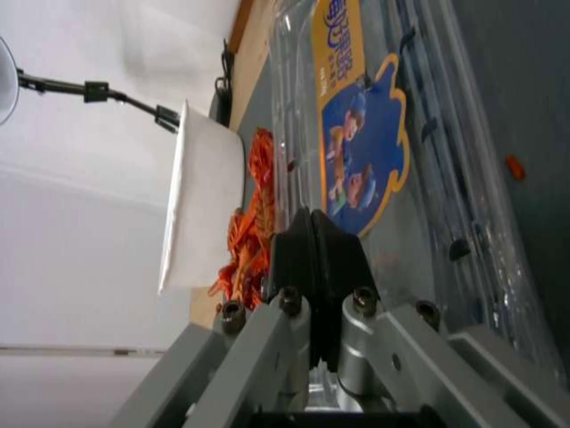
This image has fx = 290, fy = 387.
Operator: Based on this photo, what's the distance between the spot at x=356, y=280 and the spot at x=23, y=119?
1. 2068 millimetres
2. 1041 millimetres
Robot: 2
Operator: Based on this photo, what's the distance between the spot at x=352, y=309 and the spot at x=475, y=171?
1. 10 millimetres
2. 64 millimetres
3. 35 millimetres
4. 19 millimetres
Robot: 2
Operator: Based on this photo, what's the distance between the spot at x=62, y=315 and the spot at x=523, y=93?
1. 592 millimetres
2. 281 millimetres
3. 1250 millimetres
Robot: 3
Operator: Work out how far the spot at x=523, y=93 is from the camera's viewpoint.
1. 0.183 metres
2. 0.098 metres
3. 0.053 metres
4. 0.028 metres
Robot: 2
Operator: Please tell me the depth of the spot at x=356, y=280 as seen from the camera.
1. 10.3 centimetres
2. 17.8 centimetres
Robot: 1
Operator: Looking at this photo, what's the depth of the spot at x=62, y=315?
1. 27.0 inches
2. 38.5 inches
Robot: 2
